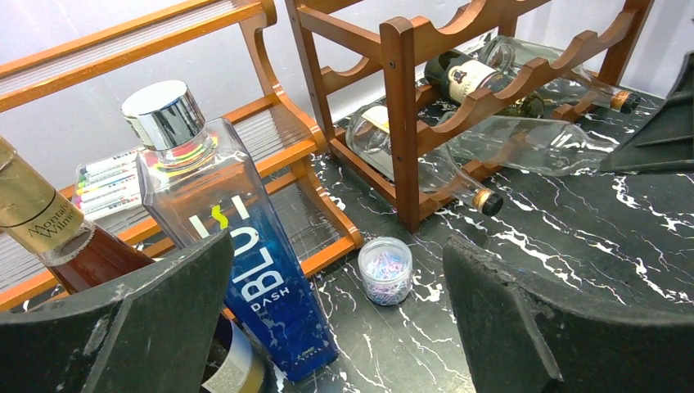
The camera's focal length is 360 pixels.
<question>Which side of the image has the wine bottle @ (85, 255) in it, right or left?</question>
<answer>left</answer>
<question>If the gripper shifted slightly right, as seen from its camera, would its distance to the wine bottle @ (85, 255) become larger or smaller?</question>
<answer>larger</answer>
